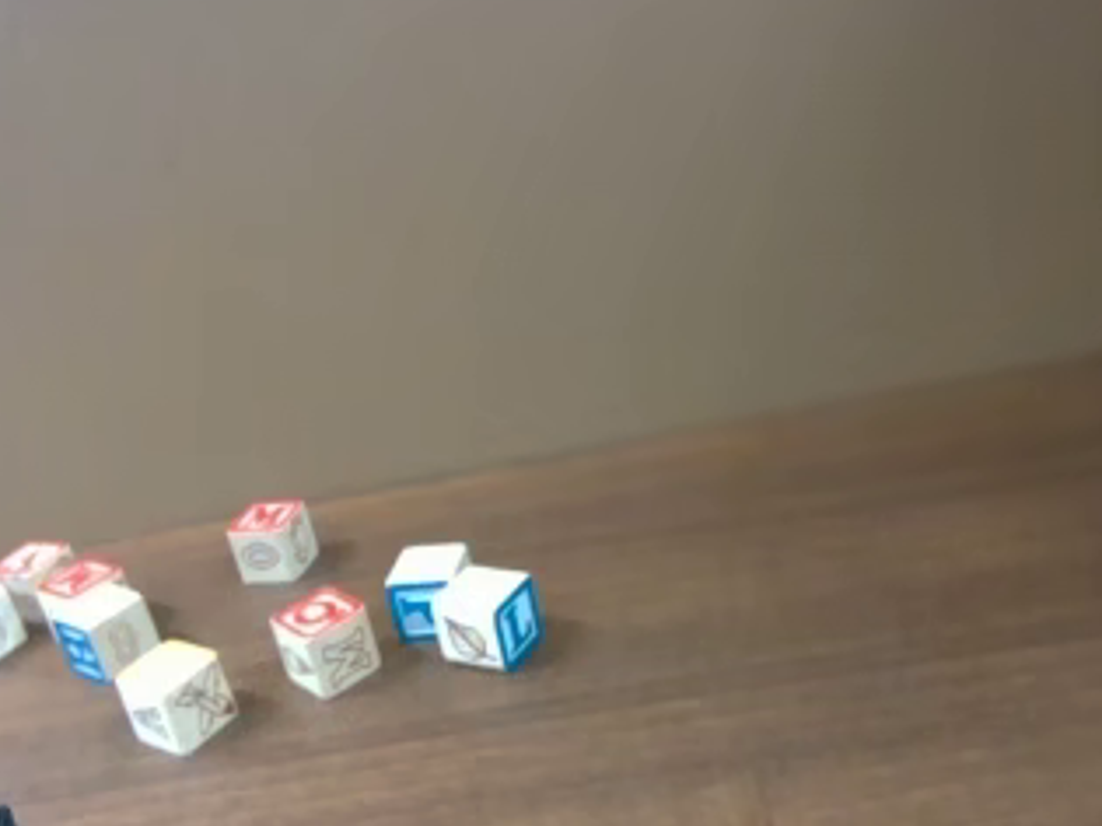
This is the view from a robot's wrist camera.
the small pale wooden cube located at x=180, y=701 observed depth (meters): 0.436
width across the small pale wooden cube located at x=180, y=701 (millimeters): 38
